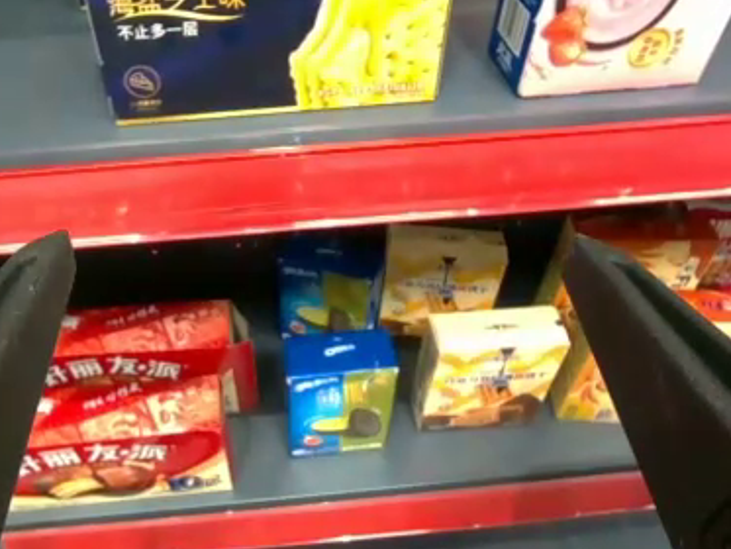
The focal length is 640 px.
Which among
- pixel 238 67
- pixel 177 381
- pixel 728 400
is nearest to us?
pixel 728 400

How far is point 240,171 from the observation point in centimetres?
27.0

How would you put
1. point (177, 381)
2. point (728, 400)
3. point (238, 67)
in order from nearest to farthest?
point (728, 400) → point (238, 67) → point (177, 381)

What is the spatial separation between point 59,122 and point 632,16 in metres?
0.25

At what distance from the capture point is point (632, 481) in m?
0.63

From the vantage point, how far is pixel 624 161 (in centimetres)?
31.3

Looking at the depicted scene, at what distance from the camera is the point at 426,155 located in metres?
0.29

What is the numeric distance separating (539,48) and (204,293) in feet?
1.58

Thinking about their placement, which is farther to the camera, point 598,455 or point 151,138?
point 598,455

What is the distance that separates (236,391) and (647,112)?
386mm

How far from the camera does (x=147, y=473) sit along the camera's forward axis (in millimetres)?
504

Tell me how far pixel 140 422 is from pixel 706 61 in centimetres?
42.4

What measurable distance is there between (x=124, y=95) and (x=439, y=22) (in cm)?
13.6

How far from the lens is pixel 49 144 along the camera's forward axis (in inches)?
10.15

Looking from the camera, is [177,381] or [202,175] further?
[177,381]

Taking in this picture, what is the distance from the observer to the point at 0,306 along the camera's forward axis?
92 millimetres

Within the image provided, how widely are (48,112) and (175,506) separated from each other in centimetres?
37.1

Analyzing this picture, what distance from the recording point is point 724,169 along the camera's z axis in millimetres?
325

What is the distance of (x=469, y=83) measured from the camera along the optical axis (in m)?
0.31

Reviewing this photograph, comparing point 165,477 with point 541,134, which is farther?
point 165,477

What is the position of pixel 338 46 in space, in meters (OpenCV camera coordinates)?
(-0.012, -0.095, 0.267)

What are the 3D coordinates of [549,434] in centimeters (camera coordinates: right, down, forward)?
(17.1, 15.1, 63.5)

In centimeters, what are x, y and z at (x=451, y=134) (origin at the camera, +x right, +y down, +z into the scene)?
(3.7, -6.2, 29.1)
